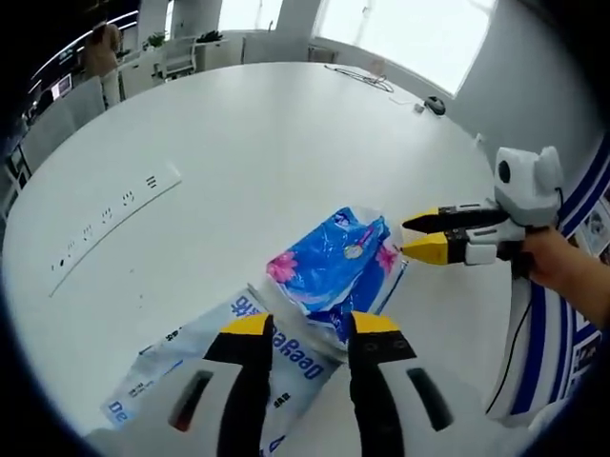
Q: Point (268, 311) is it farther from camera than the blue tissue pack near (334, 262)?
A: No.
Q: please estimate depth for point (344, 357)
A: Approximately 0.148 m.
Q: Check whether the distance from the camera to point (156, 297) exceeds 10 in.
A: No.
